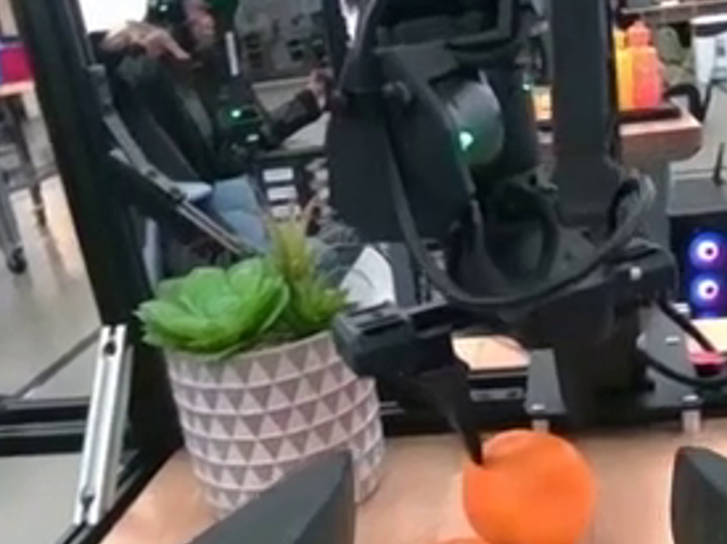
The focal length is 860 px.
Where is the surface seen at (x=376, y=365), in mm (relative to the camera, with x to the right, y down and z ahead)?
(7, 44, 404)

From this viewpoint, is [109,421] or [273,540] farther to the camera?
[109,421]

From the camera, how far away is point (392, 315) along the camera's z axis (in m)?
0.42

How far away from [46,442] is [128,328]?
0.15m

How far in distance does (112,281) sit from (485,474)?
1.096 feet

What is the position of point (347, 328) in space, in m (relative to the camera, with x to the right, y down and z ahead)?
(-0.007, 0.028, 0.417)

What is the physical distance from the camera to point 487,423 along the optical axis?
635 millimetres

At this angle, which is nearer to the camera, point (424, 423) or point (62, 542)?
point (62, 542)

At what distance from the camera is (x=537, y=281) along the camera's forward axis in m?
0.39

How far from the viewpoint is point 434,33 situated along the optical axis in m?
0.39

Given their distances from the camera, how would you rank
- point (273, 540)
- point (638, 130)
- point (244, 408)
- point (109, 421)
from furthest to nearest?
point (638, 130) → point (109, 421) → point (244, 408) → point (273, 540)

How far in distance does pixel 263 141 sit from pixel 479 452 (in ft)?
5.33

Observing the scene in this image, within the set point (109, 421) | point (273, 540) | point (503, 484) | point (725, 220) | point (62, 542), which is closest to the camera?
point (273, 540)

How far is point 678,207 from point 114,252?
6.916ft

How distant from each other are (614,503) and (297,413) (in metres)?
0.21

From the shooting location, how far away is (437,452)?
0.62 m

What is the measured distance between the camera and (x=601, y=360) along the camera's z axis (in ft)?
1.98

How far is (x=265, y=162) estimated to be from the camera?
201.1 centimetres

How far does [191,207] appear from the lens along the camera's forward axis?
650mm

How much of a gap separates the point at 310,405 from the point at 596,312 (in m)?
0.20

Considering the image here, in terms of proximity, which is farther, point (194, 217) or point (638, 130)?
point (638, 130)

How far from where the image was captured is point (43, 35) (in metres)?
0.62

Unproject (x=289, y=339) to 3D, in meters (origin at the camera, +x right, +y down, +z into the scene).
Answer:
(-0.045, 0.043, 0.543)
